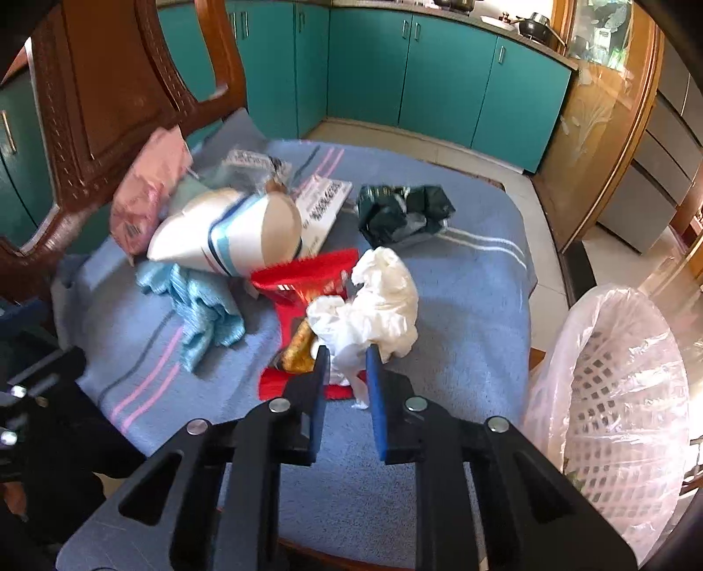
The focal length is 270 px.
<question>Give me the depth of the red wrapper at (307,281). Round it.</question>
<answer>0.15 metres</answer>
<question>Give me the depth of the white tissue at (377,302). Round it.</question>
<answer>0.14 metres</answer>
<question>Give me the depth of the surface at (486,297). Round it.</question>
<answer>0.19 metres</answer>
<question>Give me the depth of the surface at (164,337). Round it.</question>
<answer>0.17 metres</answer>
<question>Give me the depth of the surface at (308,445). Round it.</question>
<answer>0.06 metres</answer>
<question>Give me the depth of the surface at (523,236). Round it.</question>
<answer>0.25 metres</answer>
